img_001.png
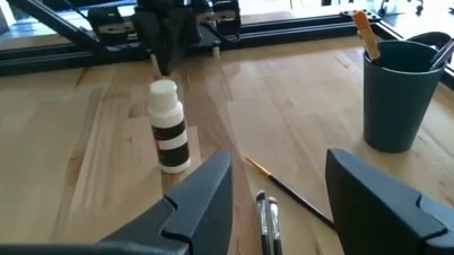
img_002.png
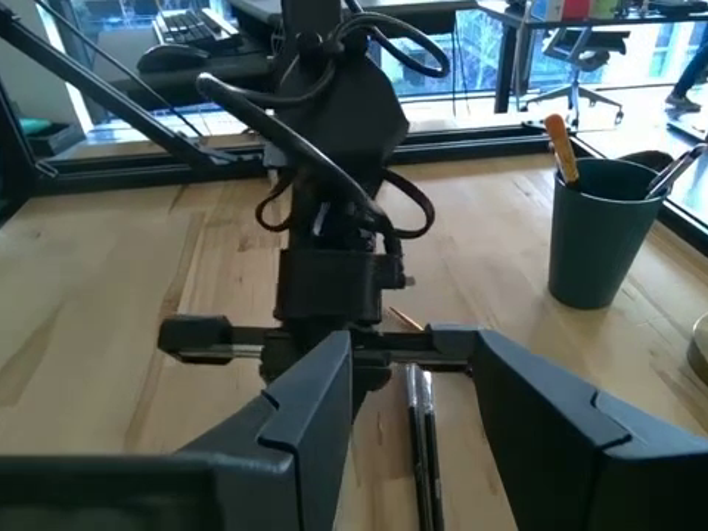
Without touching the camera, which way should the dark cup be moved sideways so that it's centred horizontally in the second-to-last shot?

left

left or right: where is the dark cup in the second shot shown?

right

